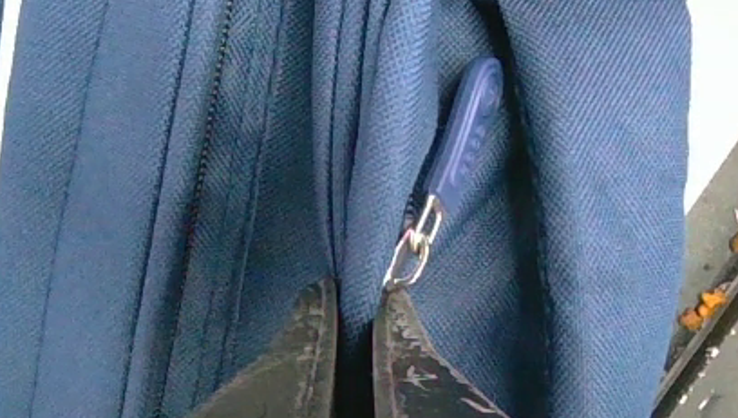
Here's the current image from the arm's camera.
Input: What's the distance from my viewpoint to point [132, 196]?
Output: 0.148m.
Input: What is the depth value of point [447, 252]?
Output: 0.152m.
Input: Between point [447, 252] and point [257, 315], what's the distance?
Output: 0.040m.
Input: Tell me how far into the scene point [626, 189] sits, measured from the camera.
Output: 0.146m.
